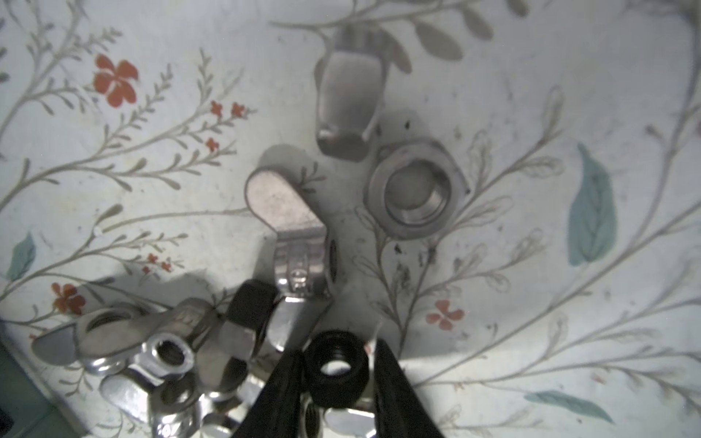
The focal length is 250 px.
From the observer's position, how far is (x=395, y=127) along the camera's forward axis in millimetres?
70

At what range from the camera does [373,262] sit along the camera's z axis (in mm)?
84

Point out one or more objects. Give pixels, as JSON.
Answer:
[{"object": "small black metal hex nut", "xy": [337, 369]}]

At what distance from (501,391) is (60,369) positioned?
0.20 m

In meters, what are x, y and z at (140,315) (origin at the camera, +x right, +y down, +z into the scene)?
(-0.080, 0.038, 0.099)

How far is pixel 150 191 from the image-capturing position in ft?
0.28

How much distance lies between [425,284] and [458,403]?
0.05m

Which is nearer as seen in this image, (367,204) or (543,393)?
(367,204)

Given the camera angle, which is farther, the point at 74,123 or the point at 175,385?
the point at 175,385

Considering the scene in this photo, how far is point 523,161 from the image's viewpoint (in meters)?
0.07

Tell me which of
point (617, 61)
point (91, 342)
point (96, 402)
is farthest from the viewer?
point (96, 402)

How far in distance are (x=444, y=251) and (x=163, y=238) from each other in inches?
3.91

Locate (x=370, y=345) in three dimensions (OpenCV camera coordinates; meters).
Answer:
(0.012, 0.048, 0.095)

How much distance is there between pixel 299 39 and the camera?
6.7 centimetres

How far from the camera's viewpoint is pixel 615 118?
0.211ft

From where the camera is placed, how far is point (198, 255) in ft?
0.30

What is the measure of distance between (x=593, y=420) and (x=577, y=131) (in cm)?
10.4

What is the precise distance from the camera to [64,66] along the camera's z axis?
7.5 cm
